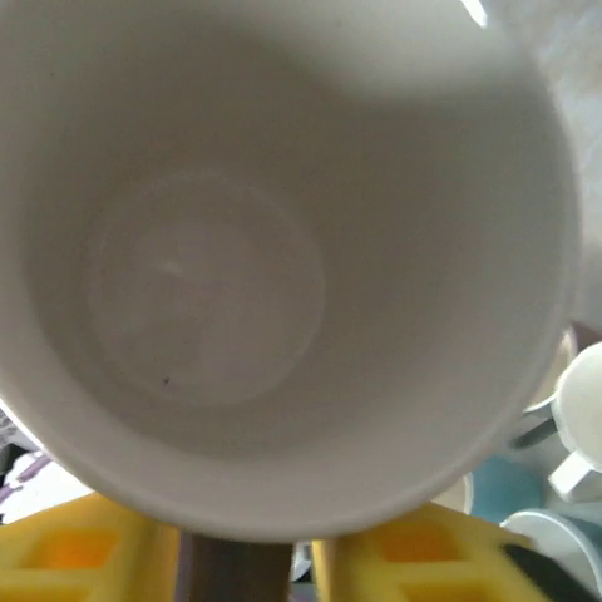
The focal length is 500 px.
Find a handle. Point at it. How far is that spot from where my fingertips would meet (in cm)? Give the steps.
Where the fingertips would meet: pixel (244, 492), depth ≈ 9.3 cm
Handle: pixel (571, 473), depth ≈ 32.3 cm
Forward = object depth - fingertip depth = 32.3 - 9.3 = 23.0 cm
Right of the fingertips ≈ 21.8 cm
Down from the fingertips ≈ 7.5 cm
Total distance = √(forward² + right² + down²) = √(23.0² + 21.8² + 7.5²) = 32.6 cm
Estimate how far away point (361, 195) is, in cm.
10.7
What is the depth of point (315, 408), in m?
0.094
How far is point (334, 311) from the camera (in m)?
0.119
